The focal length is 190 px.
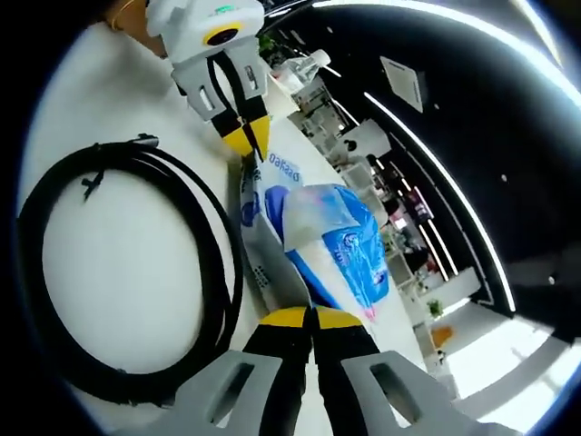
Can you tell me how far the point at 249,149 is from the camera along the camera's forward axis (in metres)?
0.17

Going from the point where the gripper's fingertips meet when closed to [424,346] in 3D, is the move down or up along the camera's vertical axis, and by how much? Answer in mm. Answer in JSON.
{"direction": "down", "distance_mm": 2004}

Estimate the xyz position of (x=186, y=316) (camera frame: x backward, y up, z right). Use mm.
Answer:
(-74, -48, -62)

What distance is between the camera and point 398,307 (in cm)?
59.5

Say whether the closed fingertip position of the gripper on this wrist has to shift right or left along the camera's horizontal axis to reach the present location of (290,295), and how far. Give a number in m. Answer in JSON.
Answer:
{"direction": "left", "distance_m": 0.024}

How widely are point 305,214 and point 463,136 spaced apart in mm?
3642

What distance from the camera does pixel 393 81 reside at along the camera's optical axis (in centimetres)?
287.5

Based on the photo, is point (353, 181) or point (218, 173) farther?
point (353, 181)

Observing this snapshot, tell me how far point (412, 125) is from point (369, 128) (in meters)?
1.30

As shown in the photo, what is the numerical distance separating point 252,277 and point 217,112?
5.72 inches

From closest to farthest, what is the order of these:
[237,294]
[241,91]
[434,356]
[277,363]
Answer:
[277,363]
[237,294]
[241,91]
[434,356]

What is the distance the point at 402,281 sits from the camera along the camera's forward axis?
2309mm

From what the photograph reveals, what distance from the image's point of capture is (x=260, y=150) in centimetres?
18.1

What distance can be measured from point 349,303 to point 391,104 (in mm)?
5185

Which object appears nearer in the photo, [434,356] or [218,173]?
[218,173]

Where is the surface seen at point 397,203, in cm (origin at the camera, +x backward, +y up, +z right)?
(-286.6, 28.4, 139.7)

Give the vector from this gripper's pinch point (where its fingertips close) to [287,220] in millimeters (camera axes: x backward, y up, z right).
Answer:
(-18, 56, -28)

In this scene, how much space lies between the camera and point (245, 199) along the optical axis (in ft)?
0.48

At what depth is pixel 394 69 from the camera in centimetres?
247.0

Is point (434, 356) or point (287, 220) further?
point (434, 356)

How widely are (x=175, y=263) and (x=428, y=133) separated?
4.64 m

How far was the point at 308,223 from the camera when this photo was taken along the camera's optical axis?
13.7cm

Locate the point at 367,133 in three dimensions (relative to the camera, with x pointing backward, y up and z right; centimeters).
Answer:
(-474.8, 242.9, 157.5)

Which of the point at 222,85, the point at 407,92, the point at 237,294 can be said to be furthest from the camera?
the point at 407,92

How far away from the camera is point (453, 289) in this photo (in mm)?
4165

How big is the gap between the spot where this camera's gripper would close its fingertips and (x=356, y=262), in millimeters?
35

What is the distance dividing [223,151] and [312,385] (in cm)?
23.5
